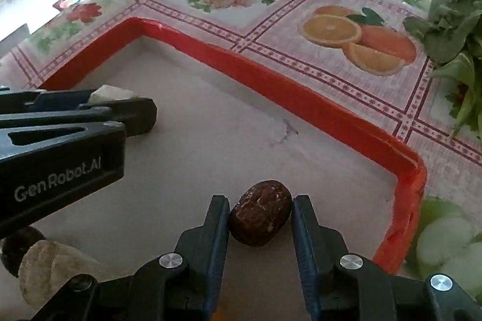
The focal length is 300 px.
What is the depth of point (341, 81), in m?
0.18
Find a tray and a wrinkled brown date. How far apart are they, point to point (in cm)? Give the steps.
Tray: at (235, 124), depth ≈ 15.9 cm
Wrinkled brown date: at (263, 210), depth ≈ 11.2 cm
Gap across the image ≈ 3.6 cm
Depth gap = 15.9 - 11.2 = 4.7 cm
Distance = √(gap across the image² + depth gap²) = √(3.6² + 4.7²) = 5.9 cm
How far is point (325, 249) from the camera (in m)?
0.08
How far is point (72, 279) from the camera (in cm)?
6.3
